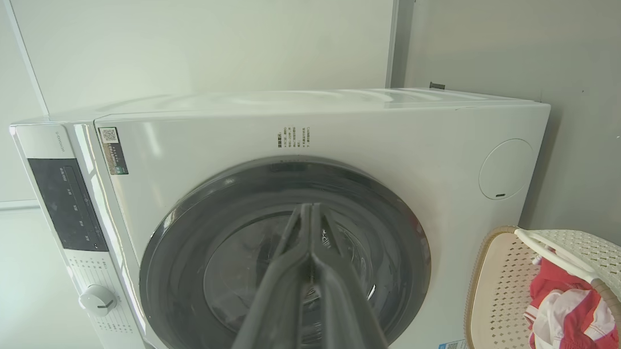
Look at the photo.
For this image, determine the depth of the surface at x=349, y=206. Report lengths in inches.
I'd estimate 17.9 in.
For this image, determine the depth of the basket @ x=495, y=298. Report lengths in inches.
I'd estimate 18.8 in.
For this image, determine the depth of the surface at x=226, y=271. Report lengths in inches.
I'd estimate 19.9 in.
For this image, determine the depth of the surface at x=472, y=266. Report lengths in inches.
I'd estimate 21.0 in.
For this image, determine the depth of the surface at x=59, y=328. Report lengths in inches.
I'd estimate 50.7 in.
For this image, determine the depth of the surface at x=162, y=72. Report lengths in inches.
I'd estimate 38.2 in.
